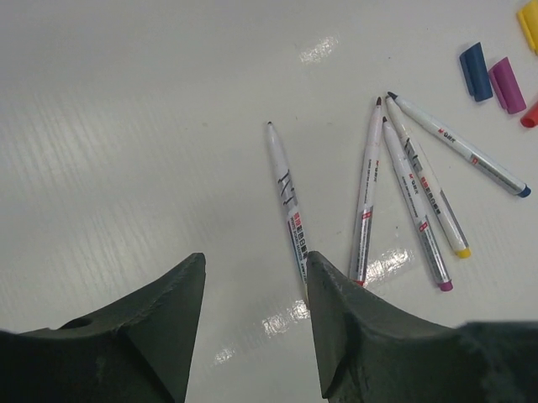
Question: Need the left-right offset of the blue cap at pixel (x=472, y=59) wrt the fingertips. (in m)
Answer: It's 0.155 m right.

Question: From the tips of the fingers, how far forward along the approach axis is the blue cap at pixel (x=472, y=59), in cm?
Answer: Estimated 15.7 cm.

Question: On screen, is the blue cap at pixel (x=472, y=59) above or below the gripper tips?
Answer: In the frame, the blue cap at pixel (x=472, y=59) is above the gripper tips.

